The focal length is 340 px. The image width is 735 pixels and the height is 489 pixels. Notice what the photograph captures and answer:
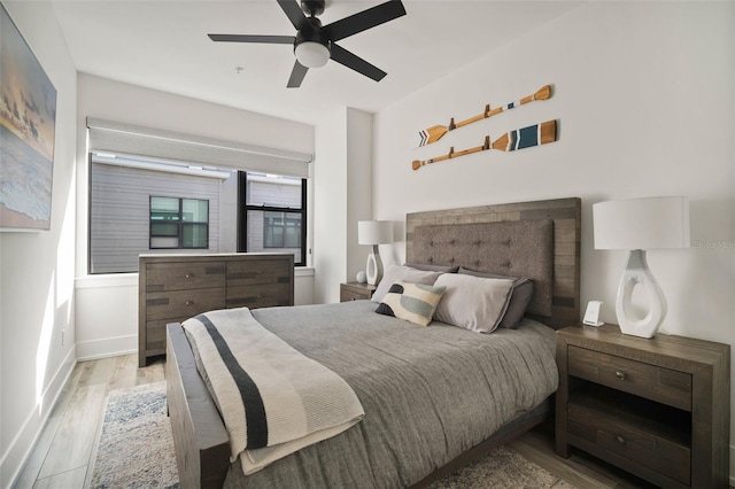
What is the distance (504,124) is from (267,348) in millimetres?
2356

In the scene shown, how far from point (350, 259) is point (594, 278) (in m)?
2.45

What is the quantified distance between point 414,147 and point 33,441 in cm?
351

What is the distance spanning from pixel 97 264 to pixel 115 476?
2.54 m

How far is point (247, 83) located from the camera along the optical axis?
335 cm

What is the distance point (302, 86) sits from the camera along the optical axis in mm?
3418

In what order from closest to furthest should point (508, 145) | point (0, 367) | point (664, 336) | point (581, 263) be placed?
point (0, 367) < point (664, 336) < point (581, 263) < point (508, 145)

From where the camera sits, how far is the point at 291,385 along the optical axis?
1.17 metres

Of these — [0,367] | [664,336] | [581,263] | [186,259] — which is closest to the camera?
[0,367]

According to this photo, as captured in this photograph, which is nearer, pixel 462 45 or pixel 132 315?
pixel 462 45

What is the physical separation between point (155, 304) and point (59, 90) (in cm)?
181

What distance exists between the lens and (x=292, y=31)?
8.23ft

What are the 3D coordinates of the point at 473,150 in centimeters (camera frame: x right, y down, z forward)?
(89, -79, 290)

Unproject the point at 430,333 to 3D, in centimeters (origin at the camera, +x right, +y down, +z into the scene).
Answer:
(36, 51, 198)

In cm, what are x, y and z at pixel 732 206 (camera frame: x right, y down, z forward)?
(175, -19, 166)

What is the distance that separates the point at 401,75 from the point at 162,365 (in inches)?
135

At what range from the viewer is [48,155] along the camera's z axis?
2.01 metres

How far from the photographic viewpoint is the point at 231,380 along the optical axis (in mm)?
1178

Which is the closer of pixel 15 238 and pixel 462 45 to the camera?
pixel 15 238

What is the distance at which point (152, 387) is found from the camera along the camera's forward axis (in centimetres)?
265

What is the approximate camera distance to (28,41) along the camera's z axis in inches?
70.9

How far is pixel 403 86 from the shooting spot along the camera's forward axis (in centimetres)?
339
